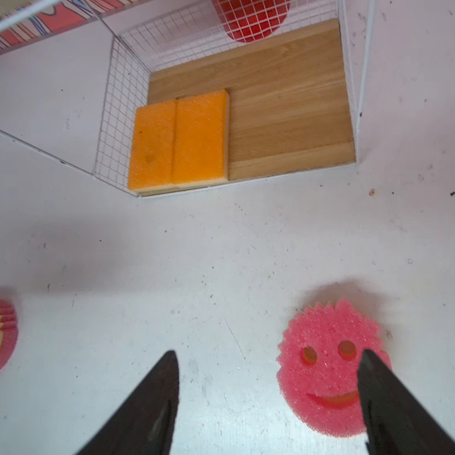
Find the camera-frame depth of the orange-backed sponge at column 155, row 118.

0.378 metres

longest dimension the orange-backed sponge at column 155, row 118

0.117 metres

